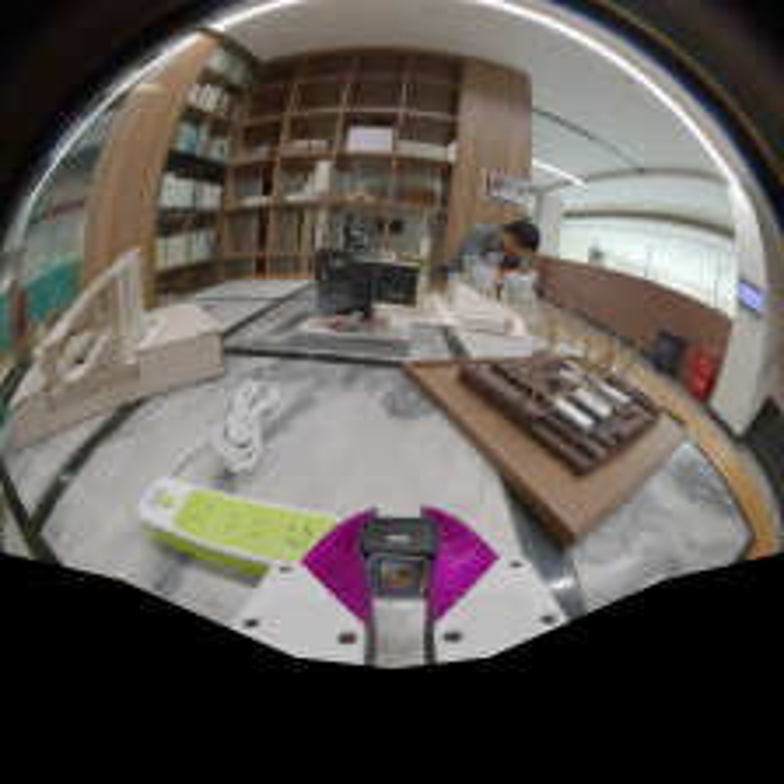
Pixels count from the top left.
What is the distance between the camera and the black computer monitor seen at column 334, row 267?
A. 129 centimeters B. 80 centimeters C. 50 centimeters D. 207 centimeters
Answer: B
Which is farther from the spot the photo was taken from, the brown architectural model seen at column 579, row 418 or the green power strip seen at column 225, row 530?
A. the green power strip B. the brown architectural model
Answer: B
